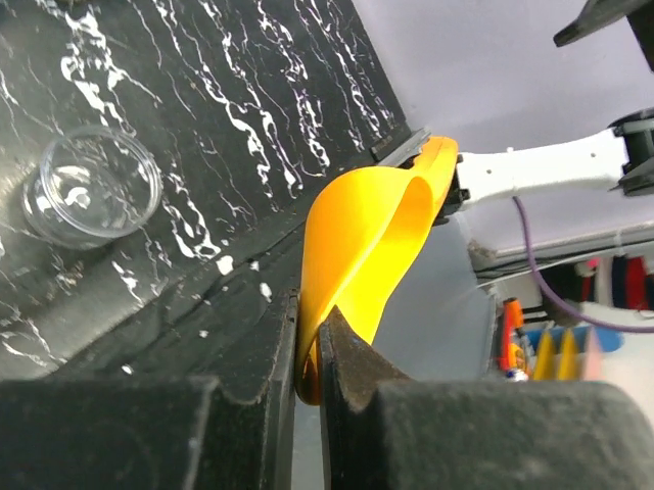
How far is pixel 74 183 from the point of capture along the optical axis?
355 millimetres

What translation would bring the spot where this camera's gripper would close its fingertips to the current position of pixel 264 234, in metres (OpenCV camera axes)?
(-0.065, -0.031, 0.354)

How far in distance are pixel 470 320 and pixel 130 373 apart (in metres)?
0.636

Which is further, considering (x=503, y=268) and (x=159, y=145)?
(x=503, y=268)

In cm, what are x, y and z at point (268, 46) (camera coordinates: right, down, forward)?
(-7.6, -25.7, 56.8)

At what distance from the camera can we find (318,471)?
48.3 centimetres

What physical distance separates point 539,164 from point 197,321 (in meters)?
0.425

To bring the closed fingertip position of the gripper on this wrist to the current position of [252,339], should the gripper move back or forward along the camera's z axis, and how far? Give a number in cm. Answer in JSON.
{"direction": "back", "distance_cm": 5.0}

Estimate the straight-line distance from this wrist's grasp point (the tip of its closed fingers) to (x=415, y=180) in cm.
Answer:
7.6

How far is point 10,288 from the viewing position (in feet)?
1.012

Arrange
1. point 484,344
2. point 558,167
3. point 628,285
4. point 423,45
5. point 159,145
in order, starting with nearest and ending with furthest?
point 159,145 < point 558,167 < point 423,45 < point 484,344 < point 628,285

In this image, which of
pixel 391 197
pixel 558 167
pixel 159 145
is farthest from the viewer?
pixel 558 167

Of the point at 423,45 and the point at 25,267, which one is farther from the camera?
the point at 423,45

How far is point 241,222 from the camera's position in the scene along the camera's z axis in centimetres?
47.8

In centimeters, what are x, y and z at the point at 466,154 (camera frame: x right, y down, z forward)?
(16.7, -10.8, 53.5)

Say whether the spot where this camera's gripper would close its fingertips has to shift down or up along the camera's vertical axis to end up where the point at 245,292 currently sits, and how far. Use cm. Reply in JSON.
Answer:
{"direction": "down", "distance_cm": 3.1}

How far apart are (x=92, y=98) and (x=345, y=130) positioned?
1.196 feet

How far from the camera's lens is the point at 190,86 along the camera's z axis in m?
0.464

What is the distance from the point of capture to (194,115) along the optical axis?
460 millimetres

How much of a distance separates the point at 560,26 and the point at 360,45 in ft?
0.986

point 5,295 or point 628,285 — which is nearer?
point 5,295

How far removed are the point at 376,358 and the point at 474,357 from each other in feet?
2.565

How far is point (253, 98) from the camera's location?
1.738ft

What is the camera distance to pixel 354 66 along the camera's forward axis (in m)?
0.711

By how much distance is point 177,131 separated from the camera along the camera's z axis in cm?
44.1

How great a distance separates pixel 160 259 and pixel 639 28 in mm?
380

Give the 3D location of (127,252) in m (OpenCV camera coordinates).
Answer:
(-0.174, 0.007, 0.378)
